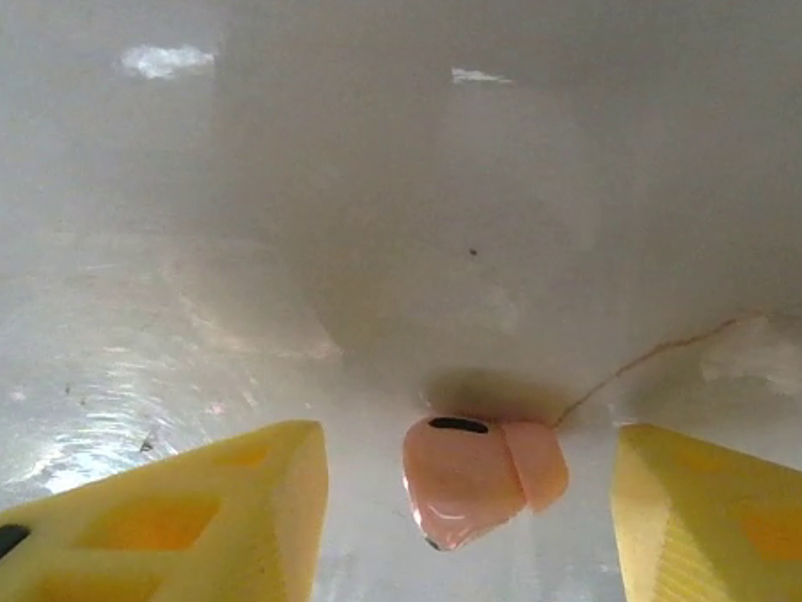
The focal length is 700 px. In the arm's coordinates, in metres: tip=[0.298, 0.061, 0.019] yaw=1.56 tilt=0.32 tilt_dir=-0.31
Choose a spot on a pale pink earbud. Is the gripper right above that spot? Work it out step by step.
Pale pink earbud: at (472, 471)
Going straight down, the gripper lands at: (469, 453)
Error right in the picture ≈ 0.000 m
Error up in the picture ≈ 0.003 m
Picture right, in the arm's axes = (cos(yaw), sin(yaw)) = (cos(1.56), sin(1.56)) = (0.011, 1.000)
Picture up, in the arm's axes = (-sin(yaw), cos(yaw)) = (-1.000, 0.011)
Move = error right · picture right + error up · picture up = 0.000 · (0.011, 1.000) + 0.003 · (-1.000, 0.011) = (-0.003, 0.000) m
Goal = tip + move = (0.298, 0.061) + (-0.003, 0.000) = (0.295, 0.061) m
Length of the move = √((-0.003)² + 0.000²) = 0.003 m
Lined up (within 0.02 m)? 0.003 < 0.02, so yes
